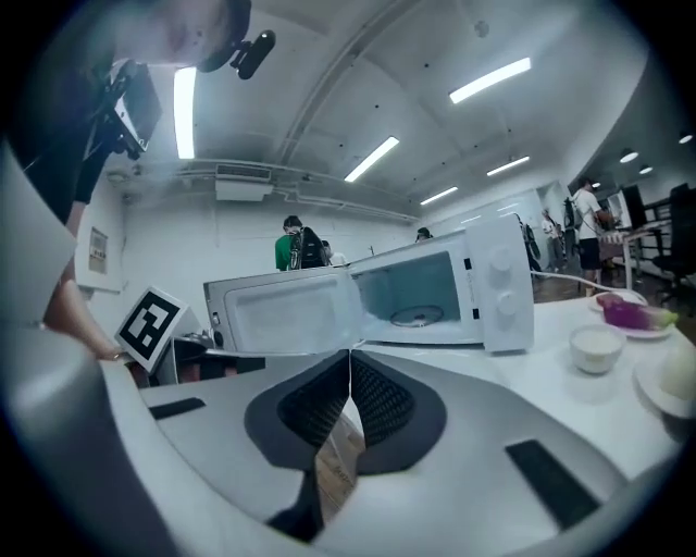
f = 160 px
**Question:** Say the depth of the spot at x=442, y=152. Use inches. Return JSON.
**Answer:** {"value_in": 120}

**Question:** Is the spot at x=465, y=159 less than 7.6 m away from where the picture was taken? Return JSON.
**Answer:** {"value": true}

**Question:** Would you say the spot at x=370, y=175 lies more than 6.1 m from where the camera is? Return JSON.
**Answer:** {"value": false}

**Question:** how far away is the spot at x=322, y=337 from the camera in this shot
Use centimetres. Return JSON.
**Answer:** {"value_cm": 39}

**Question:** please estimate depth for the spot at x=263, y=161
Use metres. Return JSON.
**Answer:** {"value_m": 2.41}

